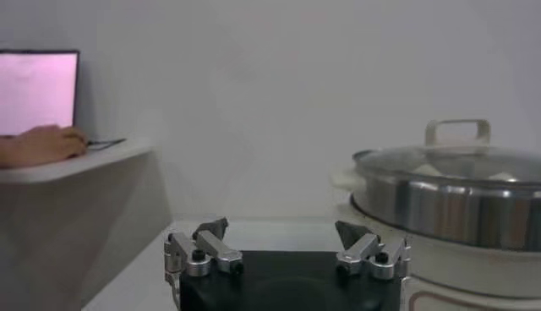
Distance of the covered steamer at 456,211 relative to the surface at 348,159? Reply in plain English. The distance is about 42.2 cm.
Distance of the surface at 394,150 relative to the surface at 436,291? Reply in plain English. The distance is about 26.7 cm.
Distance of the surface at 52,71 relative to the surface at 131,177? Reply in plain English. The distance is about 33.7 cm.
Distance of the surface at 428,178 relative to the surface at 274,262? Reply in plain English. The distance is about 23.8 cm.
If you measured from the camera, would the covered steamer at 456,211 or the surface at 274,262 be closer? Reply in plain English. That would be the surface at 274,262.
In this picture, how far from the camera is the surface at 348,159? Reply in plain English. 71.8 cm or so.
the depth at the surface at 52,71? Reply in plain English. Estimated at 71.6 cm.
